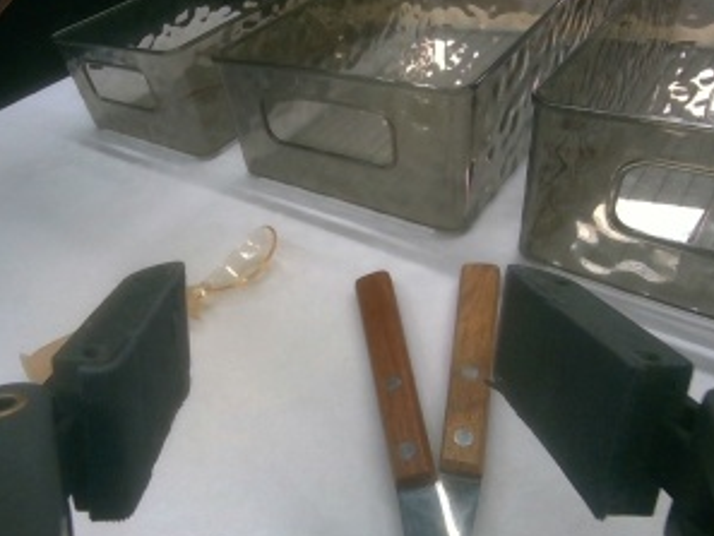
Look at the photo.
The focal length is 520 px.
Prompt: Find the distance between the small whisk at (231, 265) and the camera. Answer in centimeters. Answer in a sentence.
Response: The distance from the camera to the small whisk at (231, 265) is 26.7 centimeters.

Prompt: Give me the depth of the spot at pixel (229, 284). Answer in centimeters. Answer in a sentence.
Response: The spot at pixel (229, 284) lies at roughly 25.5 centimeters from the camera.

Prompt: The spot at pixel (248, 453) nearer to the lens than the spot at pixel (111, 501)? Yes or no?
Response: No

Prompt: which one closer to camera, the spot at pixel (246, 417) or the spot at pixel (224, 227)? Answer in a sentence.
Response: Comparing how far the spot at pixel (246, 417) and the spot at pixel (224, 227) are from the camera, the nearer is the spot at pixel (246, 417).

Prompt: Tell me the distance from the camera to the spot at pixel (474, 200). Answer in centimeters. Answer in a sentence.
Response: Measured from the camera, the spot at pixel (474, 200) is 26.1 centimeters away.

